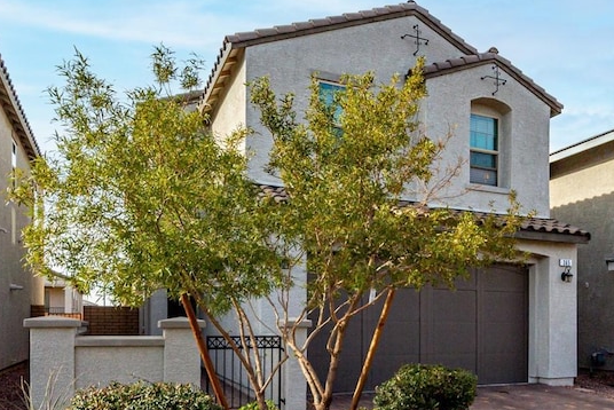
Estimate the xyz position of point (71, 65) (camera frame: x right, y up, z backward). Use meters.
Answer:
(-2.38, 1.41, -6.00)

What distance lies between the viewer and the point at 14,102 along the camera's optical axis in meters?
14.3

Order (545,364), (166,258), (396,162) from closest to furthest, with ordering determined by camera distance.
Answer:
(166,258)
(396,162)
(545,364)

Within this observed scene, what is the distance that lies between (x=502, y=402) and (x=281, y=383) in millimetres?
4740

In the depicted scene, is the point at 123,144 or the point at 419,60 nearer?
the point at 123,144

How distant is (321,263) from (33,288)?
16.8m

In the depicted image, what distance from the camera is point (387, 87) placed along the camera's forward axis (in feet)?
21.1

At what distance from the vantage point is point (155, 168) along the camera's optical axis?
571 centimetres

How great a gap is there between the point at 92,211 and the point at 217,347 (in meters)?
4.25

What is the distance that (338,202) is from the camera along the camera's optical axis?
18.9 ft

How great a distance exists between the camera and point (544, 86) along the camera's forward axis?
48.9 feet

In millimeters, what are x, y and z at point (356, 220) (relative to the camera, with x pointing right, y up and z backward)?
(487, -152, -5825)

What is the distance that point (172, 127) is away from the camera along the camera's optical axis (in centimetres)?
590

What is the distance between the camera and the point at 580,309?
17208 mm

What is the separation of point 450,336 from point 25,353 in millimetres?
11785

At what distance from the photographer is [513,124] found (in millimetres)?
14412

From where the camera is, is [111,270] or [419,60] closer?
[111,270]

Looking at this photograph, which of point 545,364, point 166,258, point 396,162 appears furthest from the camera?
point 545,364

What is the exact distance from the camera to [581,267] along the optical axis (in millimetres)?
17414

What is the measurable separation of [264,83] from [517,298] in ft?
31.3

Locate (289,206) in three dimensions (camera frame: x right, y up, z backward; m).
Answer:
(-0.18, -0.02, -6.04)

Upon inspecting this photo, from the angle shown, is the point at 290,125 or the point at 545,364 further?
the point at 545,364

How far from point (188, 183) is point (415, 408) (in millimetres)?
3665
